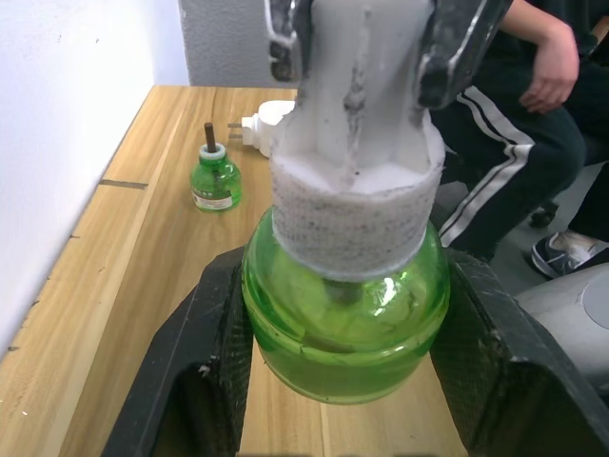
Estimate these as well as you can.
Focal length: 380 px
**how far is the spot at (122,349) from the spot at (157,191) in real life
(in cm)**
15.5 cm

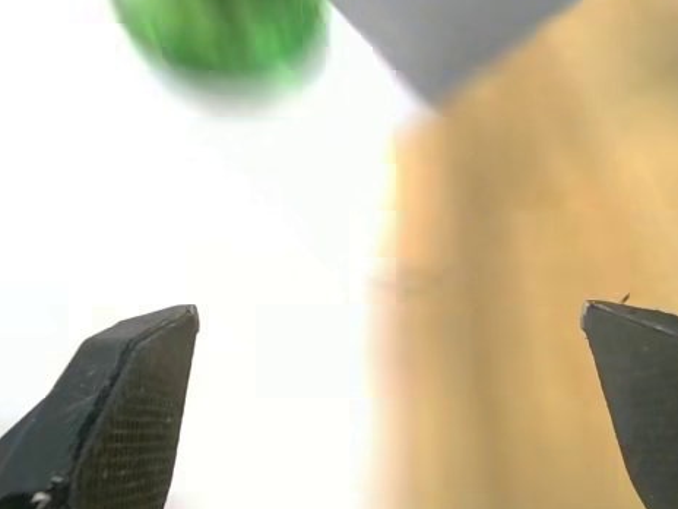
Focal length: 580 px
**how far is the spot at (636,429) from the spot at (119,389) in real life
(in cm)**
7.4 cm

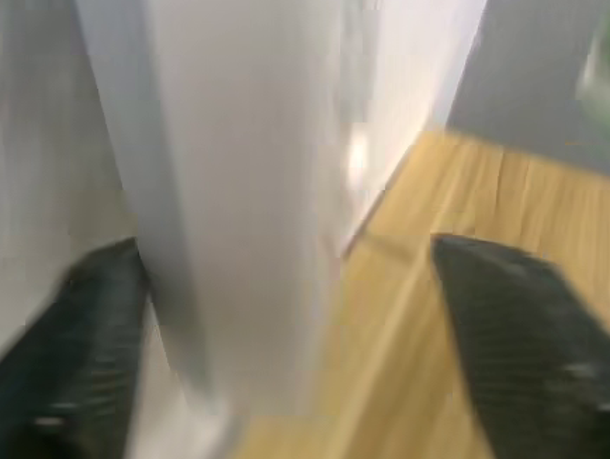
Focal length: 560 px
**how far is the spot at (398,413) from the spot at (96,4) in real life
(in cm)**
31.1 cm

